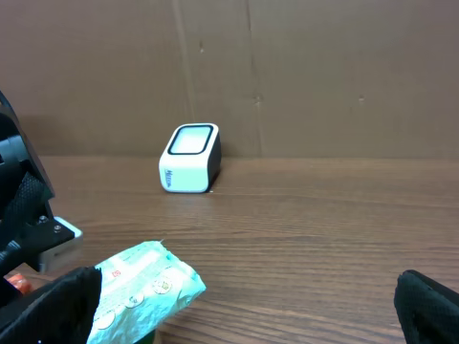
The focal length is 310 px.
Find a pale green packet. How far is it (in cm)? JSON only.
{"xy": [152, 285], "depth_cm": 21.5}
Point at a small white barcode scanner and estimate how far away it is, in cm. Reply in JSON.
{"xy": [190, 159], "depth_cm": 52.2}
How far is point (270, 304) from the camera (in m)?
0.311
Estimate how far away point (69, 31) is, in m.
0.649
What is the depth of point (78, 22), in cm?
63.5
